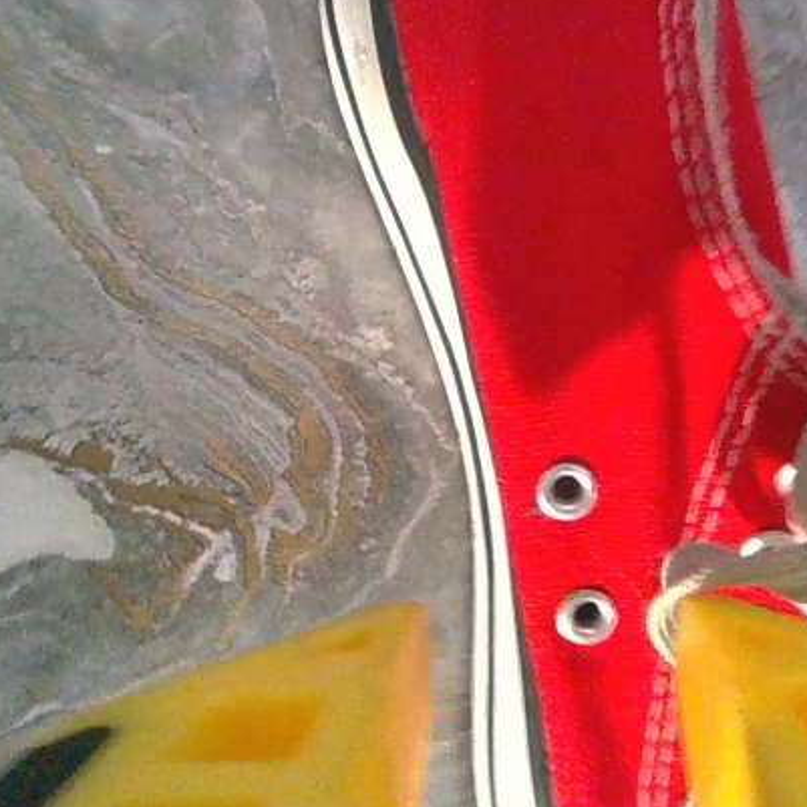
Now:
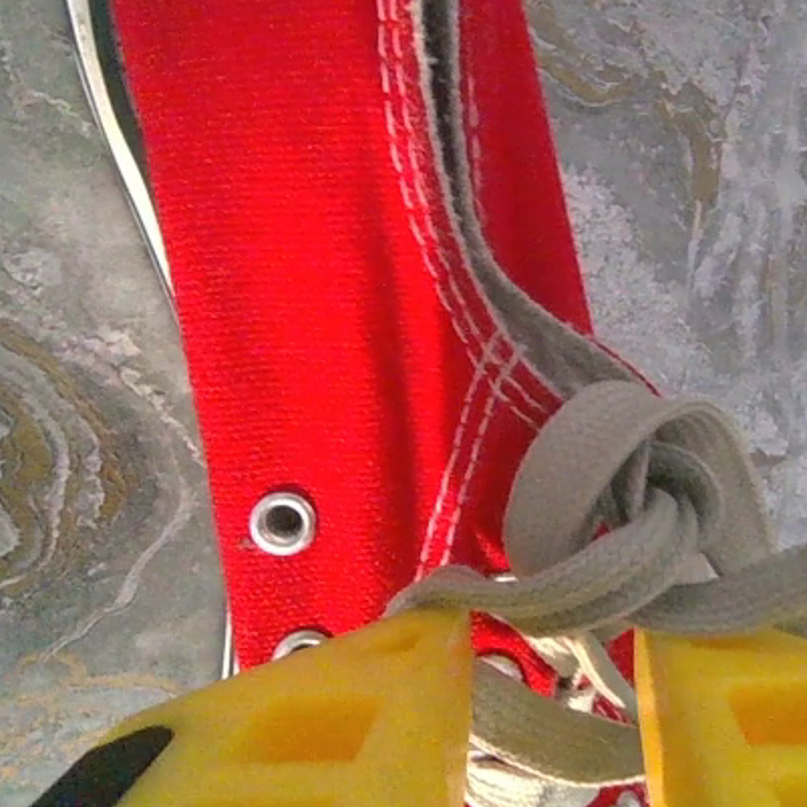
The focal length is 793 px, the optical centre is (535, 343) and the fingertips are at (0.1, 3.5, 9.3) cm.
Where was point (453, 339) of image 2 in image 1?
[728, 315]
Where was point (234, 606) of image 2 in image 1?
[520, 569]
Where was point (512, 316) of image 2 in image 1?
[781, 291]
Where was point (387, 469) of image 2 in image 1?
[661, 439]
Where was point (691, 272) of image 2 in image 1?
out of view
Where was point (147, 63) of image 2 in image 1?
[436, 83]
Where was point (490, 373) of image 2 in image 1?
[765, 345]
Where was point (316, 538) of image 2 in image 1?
[597, 504]
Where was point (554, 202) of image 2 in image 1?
[765, 186]
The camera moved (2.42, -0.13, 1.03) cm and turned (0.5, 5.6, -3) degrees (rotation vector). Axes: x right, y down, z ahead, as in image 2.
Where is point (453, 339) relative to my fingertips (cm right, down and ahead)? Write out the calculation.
Same point in image 1: (728, 315)
Lens distortion: small
With the camera's turn undone = (728, 315) rotated by (-0.5, -5.6, 3) degrees = (649, 330)
Parallax in x = 649 - 453 = 196 px
Pixels from centre = 649 - 535 = 114 px
Depth = (focal length · move right - pixels from centre · move ahead) / parallax = (793 · 2.42 - 114 · 1.03) / 196 = (1919.06 - 117.42) / 196 = 1801.64 / 196 = 9.2 cm
Right of the camera = (x - centre x) · depth / focal length = (453 - 535) · 9.2 / 793 = -1.0 cm
Down from the camera = (y - centre y) · depth / focal length = (339 - 343) · 9.2 / 793 = 0.0 cm
Offset = (right, down, depth) - fingertips = (-1.0, 0.0, 9.2) - (0.1, 3.5, 9.3) = (-1.1, -3.5, -0.1) cm
Between the fingers? no
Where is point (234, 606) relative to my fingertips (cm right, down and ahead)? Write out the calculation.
Same point in image 1: (520, 569)
Lens distortion: small
With the camera's turn undone = (520, 569) rotated by (-0.5, -5.6, 3) degrees = (430, 575)
Parallax in x = 430 - 234 = 196 px
Pixels from centre = 430 - 535 = -105 px
Depth = (focal length · move right - pixels from centre · move ahead) / parallax = (793 · 2.42 - (-105) · 1.03) / 196 = (1919.06 - (-108.15)) / 196 = 2027.21 / 196 = 10.3 cm
Right of the camera = (x - centre x) · depth / focal length = (234 - 535) · 10.3 / 793 = -3.9 cm
Down from the camera = (y - centre y) · depth / focal length = (606 - 343) · 10.3 / 793 = 3.4 cm
Offset = (right, down, depth) - fingertips = (-3.9, 3.4, 10.3) - (0.1, 3.5, 9.3) = (-4.0, -0.1, 1.0) cm
Between the fingers? maybe
